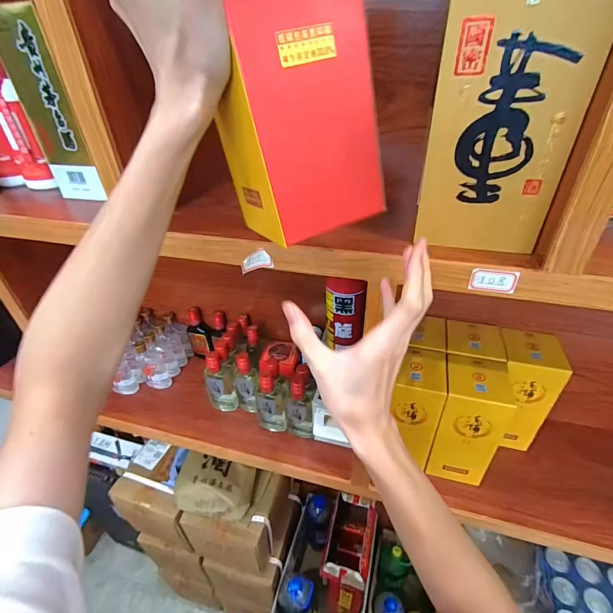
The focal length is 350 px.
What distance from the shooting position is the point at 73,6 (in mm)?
334

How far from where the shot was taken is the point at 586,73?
0.275 metres

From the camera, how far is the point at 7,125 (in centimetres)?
54.1

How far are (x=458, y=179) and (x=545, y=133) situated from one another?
0.247 ft

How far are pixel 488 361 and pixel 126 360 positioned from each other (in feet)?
2.574

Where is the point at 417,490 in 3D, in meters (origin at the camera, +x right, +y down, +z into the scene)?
(0.103, 0.170, 0.319)

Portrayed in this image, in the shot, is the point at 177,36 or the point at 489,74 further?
the point at 489,74

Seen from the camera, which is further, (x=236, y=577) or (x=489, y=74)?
(x=236, y=577)

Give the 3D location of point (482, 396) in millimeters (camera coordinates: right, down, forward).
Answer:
(270, 139, 530)

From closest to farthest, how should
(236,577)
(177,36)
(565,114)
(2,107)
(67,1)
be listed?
1. (177,36)
2. (565,114)
3. (67,1)
4. (2,107)
5. (236,577)

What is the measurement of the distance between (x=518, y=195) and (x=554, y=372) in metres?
0.384

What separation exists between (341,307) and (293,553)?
3.408ft

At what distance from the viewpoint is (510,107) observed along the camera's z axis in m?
0.301

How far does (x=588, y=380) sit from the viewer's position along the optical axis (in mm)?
728

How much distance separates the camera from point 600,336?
69.3 cm

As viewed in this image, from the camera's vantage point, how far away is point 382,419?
309 mm

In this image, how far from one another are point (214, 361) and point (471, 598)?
1.842 feet

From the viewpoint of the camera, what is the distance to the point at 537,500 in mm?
630

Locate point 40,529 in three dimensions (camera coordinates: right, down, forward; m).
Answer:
(-0.150, 0.126, 0.196)

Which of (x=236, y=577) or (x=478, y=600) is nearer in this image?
(x=478, y=600)

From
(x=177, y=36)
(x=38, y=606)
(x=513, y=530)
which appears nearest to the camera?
(x=38, y=606)

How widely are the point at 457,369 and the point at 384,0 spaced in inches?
20.98

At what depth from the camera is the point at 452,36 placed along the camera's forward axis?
286 mm
